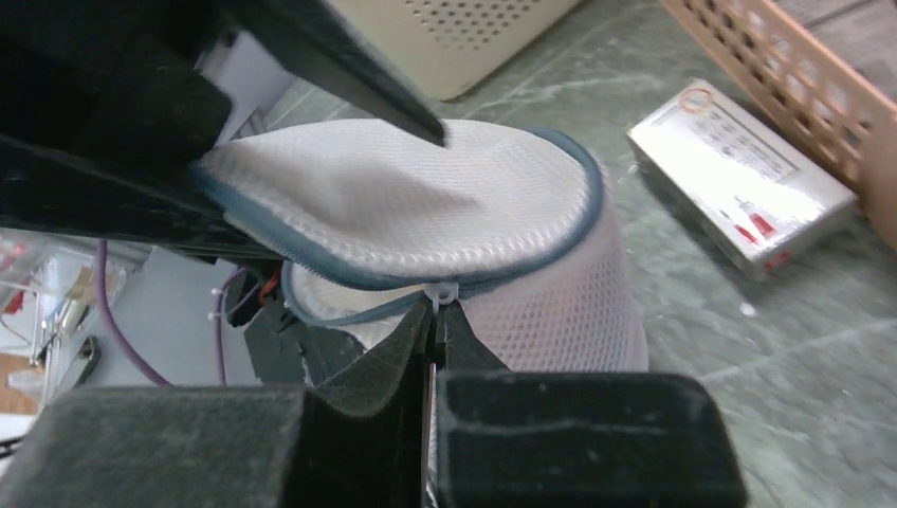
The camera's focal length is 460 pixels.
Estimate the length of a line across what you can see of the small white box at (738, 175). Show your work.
Actual span ~ 11.4 cm
Opposite edges: (664, 104), (810, 244)
Span in pixels = sqrt((810 - 664)**2 + (244 - 104)**2) = 202 px
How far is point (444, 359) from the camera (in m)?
0.095
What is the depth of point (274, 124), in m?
0.648
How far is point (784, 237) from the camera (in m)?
0.225
